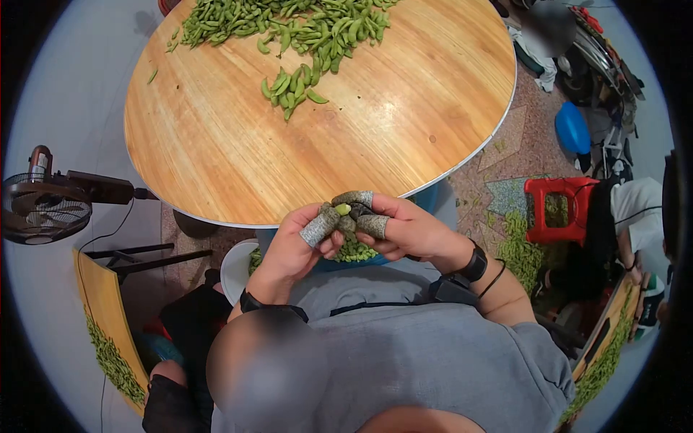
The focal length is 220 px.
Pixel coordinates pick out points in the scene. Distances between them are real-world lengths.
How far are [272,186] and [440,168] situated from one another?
25.8cm

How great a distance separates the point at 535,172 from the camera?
101.9cm

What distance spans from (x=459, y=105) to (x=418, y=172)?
0.506 ft

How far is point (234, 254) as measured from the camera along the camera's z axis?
2.352 feet

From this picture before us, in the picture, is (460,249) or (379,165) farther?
(379,165)

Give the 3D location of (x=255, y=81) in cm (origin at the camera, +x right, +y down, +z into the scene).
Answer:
(-16.1, -23.1, 33.5)

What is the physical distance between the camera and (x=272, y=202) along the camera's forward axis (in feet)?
1.060

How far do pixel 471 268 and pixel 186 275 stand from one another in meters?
1.505

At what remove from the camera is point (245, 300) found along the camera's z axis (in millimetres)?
263

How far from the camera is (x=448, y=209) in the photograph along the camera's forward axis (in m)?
0.521

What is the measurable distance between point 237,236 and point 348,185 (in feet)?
3.183

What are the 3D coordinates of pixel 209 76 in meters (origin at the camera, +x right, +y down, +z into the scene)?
(-0.284, -0.278, 0.346)

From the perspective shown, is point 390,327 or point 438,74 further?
point 438,74

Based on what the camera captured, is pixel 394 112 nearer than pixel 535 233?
Yes

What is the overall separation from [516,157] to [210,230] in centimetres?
187.8

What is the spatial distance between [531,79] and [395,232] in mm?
1972

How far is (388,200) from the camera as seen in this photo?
252 mm

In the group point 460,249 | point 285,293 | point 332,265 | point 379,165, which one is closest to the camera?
point 460,249

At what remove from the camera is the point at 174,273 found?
1122mm

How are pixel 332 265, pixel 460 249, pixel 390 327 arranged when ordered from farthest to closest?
pixel 332 265 > pixel 460 249 > pixel 390 327

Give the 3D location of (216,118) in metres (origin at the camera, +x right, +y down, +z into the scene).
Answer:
(-0.233, -0.163, 0.335)

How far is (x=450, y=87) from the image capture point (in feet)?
1.039

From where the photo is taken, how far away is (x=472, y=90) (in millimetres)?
317
